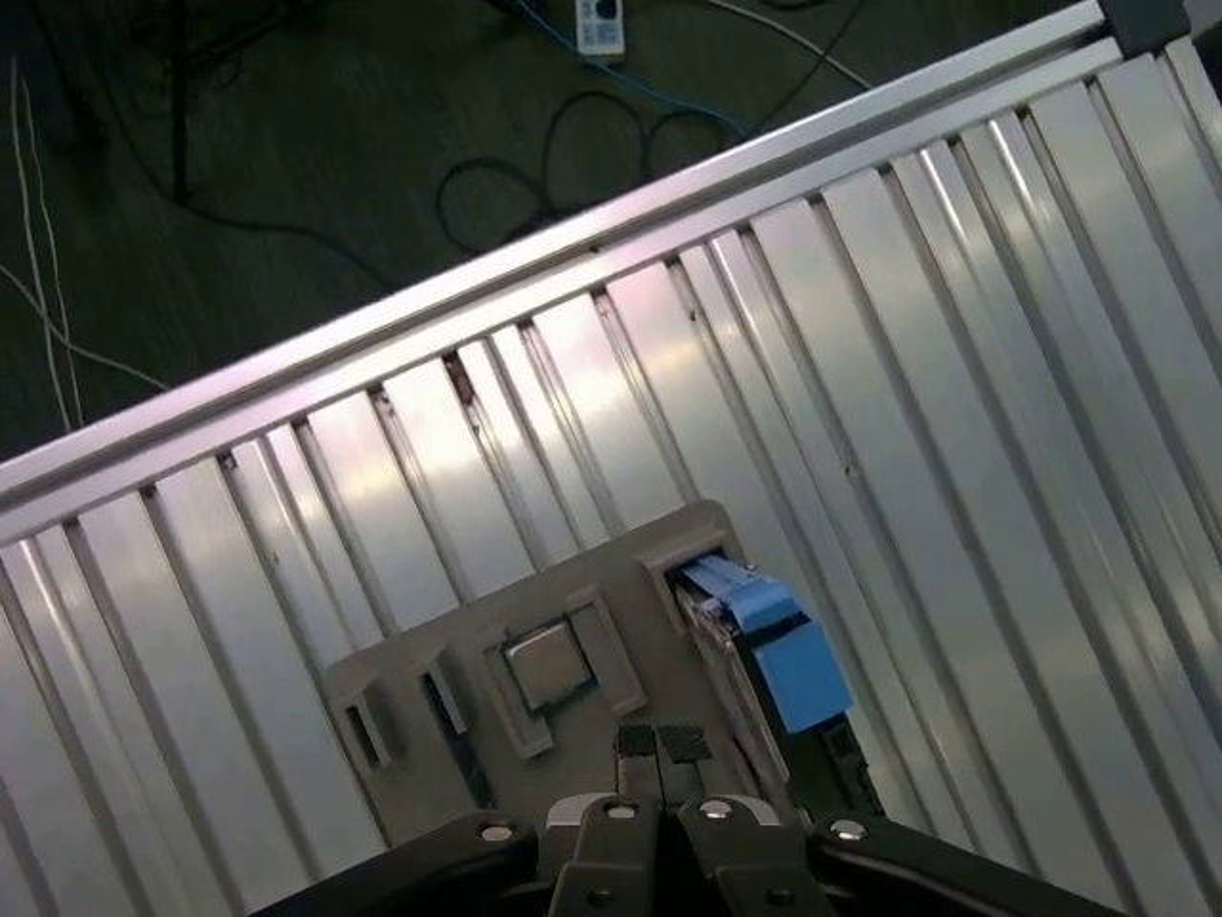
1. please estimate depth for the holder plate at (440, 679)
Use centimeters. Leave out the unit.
33.4
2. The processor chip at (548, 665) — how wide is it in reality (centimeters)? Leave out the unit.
3.2
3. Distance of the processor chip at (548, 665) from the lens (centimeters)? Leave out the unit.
35.1
